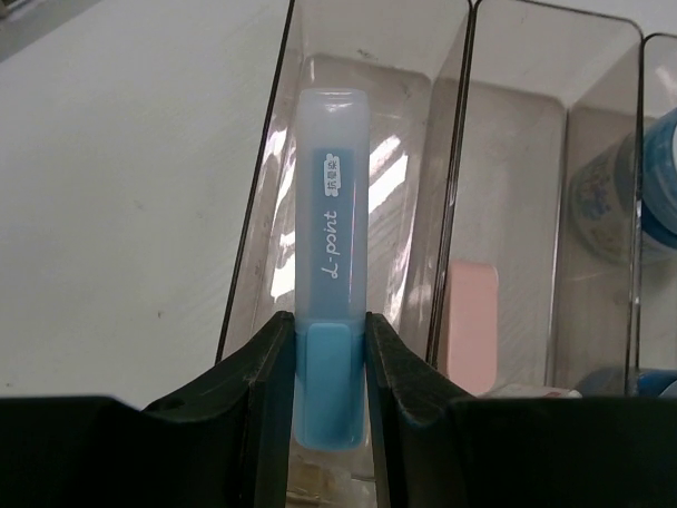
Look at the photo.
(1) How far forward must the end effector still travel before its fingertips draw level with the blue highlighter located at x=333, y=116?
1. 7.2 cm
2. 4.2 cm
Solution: 2
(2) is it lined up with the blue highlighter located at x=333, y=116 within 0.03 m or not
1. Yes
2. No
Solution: 2
